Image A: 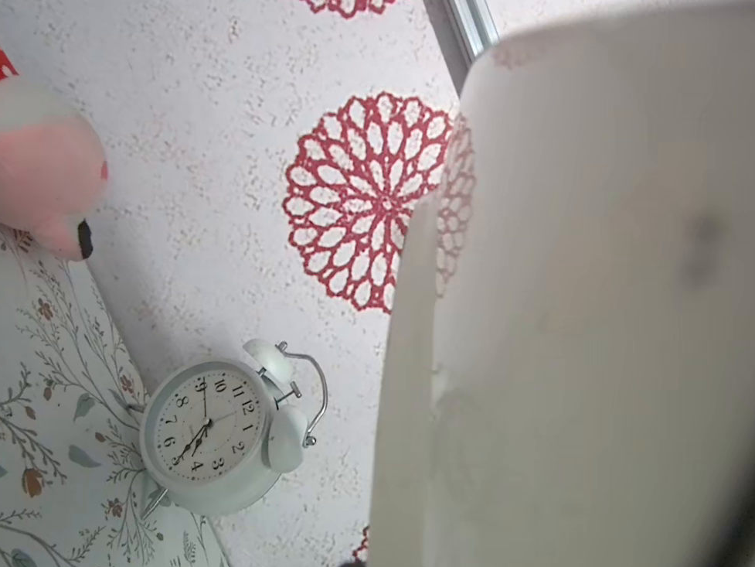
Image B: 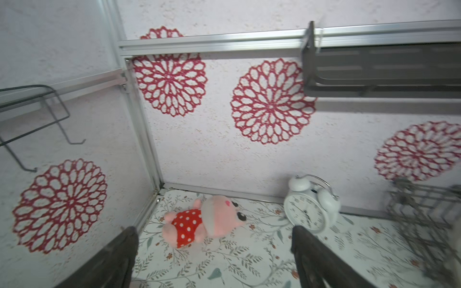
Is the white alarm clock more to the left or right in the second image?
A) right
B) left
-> A)
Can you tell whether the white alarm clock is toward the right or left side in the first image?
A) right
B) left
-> B)
